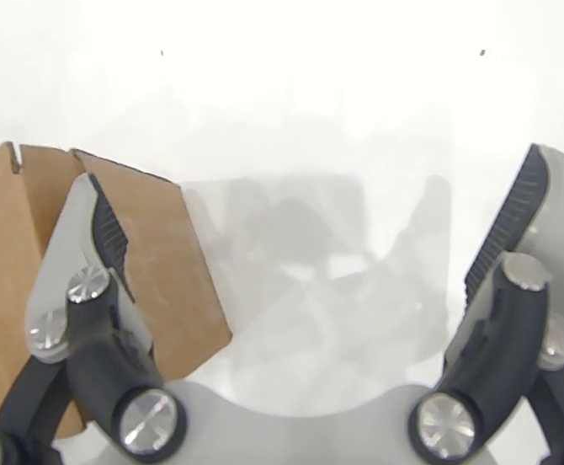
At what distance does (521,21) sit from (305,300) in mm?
171

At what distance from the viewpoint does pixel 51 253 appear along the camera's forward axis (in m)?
0.092

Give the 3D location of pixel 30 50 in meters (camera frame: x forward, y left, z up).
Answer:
(0.230, 0.151, 0.108)

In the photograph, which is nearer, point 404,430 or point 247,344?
point 404,430

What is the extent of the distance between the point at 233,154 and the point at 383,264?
88 mm

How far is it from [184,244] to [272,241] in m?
0.040

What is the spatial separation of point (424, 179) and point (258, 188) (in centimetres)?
7.9

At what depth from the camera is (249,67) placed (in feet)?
0.672

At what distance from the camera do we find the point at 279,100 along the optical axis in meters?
0.201

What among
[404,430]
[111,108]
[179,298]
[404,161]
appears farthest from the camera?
[111,108]

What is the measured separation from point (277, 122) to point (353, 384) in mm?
124

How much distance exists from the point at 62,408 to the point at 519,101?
0.206m

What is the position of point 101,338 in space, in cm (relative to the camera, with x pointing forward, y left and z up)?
(7.6, 3.1, -1.8)

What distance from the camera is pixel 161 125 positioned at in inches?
8.31

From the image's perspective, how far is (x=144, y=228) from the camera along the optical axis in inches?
6.36

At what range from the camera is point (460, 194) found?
7.22 inches

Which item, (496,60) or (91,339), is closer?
(91,339)

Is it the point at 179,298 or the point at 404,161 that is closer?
the point at 179,298

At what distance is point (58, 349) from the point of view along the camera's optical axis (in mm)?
80

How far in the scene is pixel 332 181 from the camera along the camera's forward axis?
0.194 m

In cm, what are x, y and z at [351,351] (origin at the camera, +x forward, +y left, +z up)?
(18.8, -3.2, -5.1)

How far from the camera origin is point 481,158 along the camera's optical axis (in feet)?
0.599

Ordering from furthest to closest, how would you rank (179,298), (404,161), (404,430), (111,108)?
(111,108) > (404,161) > (179,298) > (404,430)
